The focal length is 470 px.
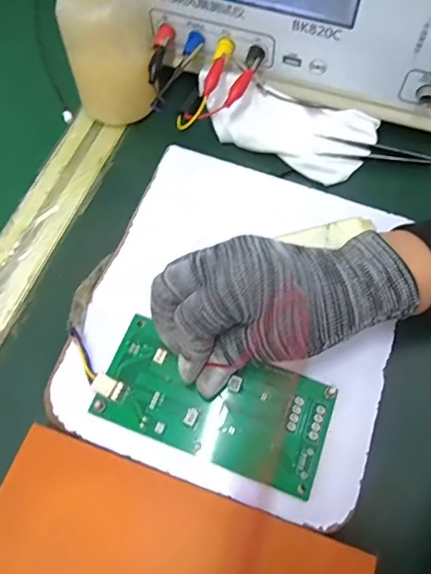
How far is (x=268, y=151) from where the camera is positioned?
0.37 meters

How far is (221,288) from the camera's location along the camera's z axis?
0.24 m

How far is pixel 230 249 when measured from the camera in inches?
9.79

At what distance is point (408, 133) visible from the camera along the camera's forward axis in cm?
36.6

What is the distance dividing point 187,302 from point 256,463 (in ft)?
0.34

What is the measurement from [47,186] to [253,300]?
0.701 ft

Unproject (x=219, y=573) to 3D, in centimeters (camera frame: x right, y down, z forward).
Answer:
(0.3, 16.6, 28.3)

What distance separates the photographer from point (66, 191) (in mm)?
368

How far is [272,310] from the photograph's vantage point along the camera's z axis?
0.24 metres

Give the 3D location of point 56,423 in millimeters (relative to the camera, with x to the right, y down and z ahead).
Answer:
(-92, 79, 287)

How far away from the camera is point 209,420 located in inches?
11.14

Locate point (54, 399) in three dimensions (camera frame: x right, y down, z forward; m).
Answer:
(-0.096, 0.067, 0.293)

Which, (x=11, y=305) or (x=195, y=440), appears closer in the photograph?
(x=195, y=440)

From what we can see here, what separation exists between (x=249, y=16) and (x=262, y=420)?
28.3 centimetres

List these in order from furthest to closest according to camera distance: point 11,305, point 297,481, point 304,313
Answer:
point 11,305
point 297,481
point 304,313

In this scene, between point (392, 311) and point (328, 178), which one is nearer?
point (392, 311)

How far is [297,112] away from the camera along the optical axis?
37.2 centimetres

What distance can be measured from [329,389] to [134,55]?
0.880 feet

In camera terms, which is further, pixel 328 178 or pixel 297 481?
pixel 328 178

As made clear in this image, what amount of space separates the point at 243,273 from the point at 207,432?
10.5cm

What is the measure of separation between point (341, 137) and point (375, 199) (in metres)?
0.06

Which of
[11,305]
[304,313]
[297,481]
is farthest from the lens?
[11,305]

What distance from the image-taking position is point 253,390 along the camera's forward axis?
28.7cm
